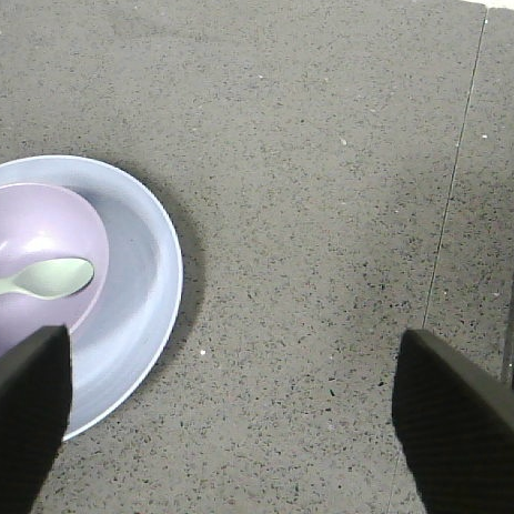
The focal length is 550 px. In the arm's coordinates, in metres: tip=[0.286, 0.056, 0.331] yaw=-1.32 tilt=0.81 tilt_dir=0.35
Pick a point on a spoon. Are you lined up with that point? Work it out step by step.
Spoon: pixel (54, 278)
Spot straight below the gripper: (269, 447)
Offset right in the picture ~ -0.157 m
Offset up in the picture ~ 0.116 m
Picture right, in the arm's axes = (cos(yaw), sin(yaw)) = (cos(-1.32), sin(-1.32)) = (0.248, -0.969)
Picture up, in the arm's axes = (-sin(yaw), cos(yaw)) = (0.969, 0.248)
Move = offset right * picture right + offset up * picture up = -0.157 * (0.248, -0.969) + 0.116 * (0.969, 0.248) = (0.073, 0.181) m
Target = tip + move = (0.286, 0.056) + (0.073, 0.181) = (0.359, 0.237) m
Length of the move = sqrt(0.073**2 + 0.181**2) = 0.195 m
Lined up (within 0.02 m)? 0.195 >= 0.02, so no
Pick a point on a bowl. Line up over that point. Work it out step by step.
Bowl: pixel (14, 225)
Spot straight below the gripper: (269, 447)
Offset right in the picture ~ -0.196 m
Offset up in the picture ~ 0.160 m
Picture right, in the arm's axes = (cos(yaw), sin(yaw)) = (cos(-1.32), sin(-1.32)) = (0.248, -0.969)
Picture up, in the arm's axes = (-sin(yaw), cos(yaw)) = (0.969, 0.248)
Move = offset right * picture right + offset up * picture up = -0.196 * (0.248, -0.969) + 0.160 * (0.969, 0.248) = (0.106, 0.230) m
Target = tip + move = (0.286, 0.056) + (0.106, 0.230) = (0.392, 0.286) m
Length of the move = sqrt(0.106**2 + 0.230**2) = 0.253 m
Lined up to begin with (within 0.02 m)? 0.253 >= 0.02, so no
